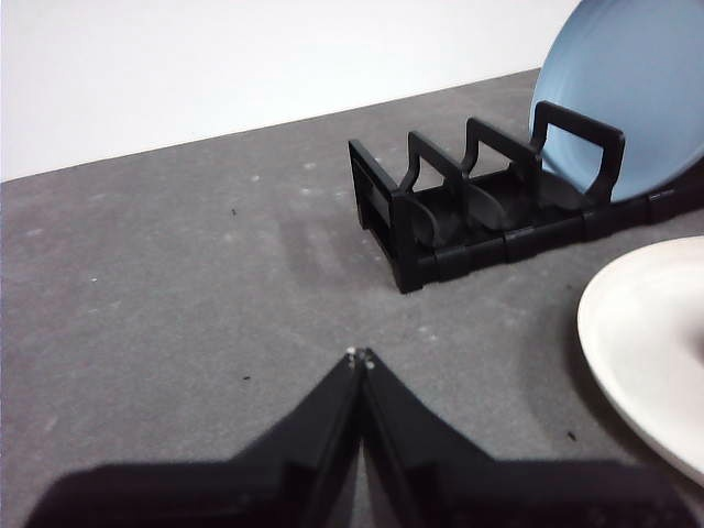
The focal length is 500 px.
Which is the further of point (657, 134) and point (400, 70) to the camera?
point (400, 70)

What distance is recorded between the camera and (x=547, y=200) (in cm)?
40.5

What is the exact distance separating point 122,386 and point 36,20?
0.546 meters

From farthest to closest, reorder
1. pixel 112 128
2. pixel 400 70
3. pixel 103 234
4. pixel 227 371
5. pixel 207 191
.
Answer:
pixel 400 70, pixel 112 128, pixel 207 191, pixel 103 234, pixel 227 371

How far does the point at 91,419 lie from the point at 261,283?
14.6 cm

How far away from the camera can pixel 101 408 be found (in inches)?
11.76

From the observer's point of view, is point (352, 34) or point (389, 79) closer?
point (352, 34)

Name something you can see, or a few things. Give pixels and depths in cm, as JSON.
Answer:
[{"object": "rack", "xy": [462, 215], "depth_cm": 35.8}]

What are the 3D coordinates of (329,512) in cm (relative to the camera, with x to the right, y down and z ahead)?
(-0.5, 4.1, 8.4)

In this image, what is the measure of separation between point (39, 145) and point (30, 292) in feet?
1.184

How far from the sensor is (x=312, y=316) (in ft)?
1.135

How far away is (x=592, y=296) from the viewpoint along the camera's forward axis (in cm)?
29.0

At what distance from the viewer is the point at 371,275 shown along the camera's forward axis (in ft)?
1.244

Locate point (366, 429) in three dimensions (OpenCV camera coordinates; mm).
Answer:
(1, 36, 110)

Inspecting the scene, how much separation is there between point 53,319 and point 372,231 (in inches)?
10.17

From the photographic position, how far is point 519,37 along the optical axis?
0.785 meters

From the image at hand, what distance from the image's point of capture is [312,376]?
0.977 feet

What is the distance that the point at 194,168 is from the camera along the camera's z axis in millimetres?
629
